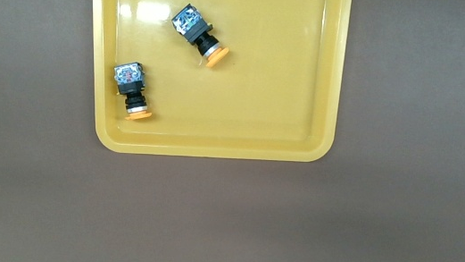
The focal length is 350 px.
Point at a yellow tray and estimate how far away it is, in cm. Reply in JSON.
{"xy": [265, 105], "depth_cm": 50.0}
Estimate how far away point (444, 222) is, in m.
0.53
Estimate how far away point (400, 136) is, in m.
0.50
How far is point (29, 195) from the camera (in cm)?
54.2
